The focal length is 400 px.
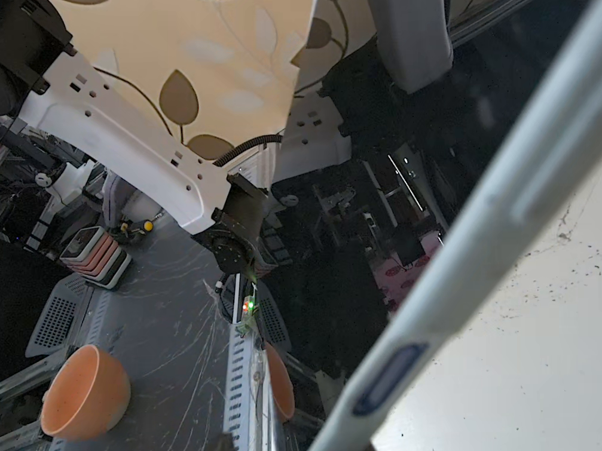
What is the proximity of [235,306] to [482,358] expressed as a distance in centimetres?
31.0

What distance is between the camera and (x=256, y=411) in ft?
1.450

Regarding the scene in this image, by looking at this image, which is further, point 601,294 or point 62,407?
point 62,407

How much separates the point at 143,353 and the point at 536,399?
53.2 cm

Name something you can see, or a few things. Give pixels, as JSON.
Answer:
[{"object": "phone case", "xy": [537, 175]}]

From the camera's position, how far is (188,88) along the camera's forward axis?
0.682 m

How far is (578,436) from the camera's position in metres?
0.286

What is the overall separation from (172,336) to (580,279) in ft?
1.682

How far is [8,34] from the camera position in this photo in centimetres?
28.7

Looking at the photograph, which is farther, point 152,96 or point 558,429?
point 152,96

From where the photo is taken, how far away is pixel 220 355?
0.523 metres

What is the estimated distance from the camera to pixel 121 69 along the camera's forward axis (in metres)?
0.653

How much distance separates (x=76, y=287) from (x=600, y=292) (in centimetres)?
100.0

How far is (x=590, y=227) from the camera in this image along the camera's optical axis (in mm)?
355

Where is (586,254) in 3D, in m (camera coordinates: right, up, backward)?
(0.235, -0.023, -0.345)

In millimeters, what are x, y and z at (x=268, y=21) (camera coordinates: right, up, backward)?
(-50, 289, -611)

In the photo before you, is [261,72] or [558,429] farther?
[261,72]

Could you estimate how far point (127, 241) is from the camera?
831 millimetres
